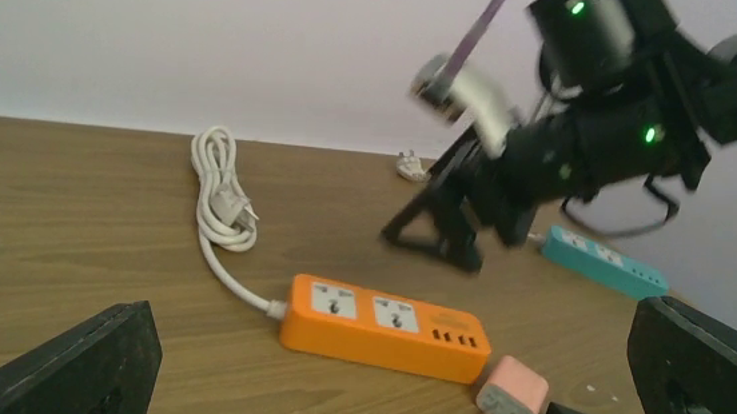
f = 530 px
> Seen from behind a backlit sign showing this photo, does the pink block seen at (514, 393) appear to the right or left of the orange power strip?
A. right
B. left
B
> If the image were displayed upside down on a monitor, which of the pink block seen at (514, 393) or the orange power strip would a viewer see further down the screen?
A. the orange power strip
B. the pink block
A
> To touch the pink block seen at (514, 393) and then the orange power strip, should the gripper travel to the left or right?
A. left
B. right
A
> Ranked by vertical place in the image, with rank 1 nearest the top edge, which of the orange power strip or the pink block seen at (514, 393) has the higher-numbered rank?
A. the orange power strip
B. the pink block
B
